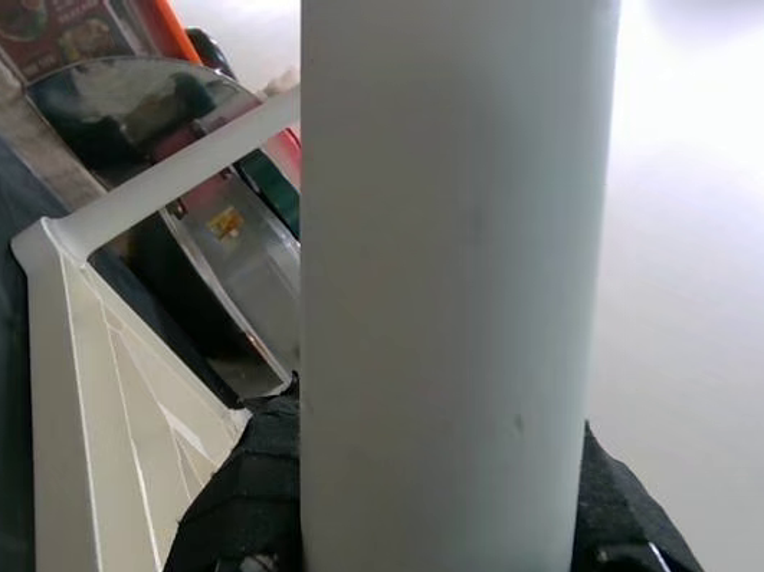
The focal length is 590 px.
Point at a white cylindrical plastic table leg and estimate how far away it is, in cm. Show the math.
Location: (456, 115)
Edge pixels: (304, 343), (589, 343)
Apparent span = 589 - 304 = 285 px
Real span: about 2.9 cm
Distance = focal length * real span / apparent span = 590 * 2.9 / 285 = 6.0 cm
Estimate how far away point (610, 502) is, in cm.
6.5
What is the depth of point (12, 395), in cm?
38.0
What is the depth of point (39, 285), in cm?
50.2
